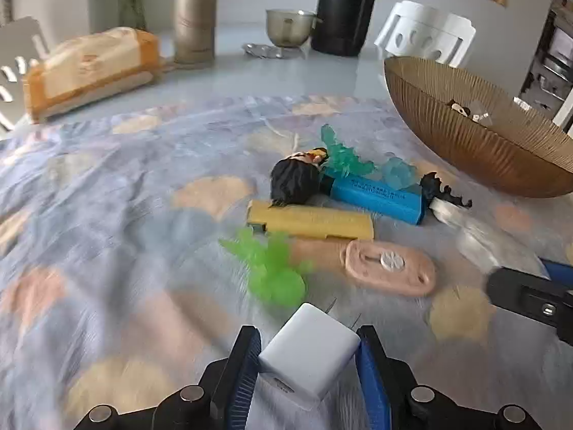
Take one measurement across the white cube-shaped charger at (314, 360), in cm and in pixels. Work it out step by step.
Actual span ≈ 2.6 cm
Opposite edges: (276, 334), (337, 376)
Span in the image = √((337 - 276)² + (376 - 334)²) = 74 px
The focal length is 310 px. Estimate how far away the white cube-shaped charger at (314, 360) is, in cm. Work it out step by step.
Distance from the camera = focal length · actual span / span in the image = 310 · 2.6 / 74 = 10.9 cm
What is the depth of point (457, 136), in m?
0.216
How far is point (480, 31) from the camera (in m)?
0.965
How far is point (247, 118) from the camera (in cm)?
29.0
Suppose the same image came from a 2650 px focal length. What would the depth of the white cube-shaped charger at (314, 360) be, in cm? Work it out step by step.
Distance from the camera = focal length · actual span / span in the image = 2650 · 2.6 / 74 = 93.1 cm
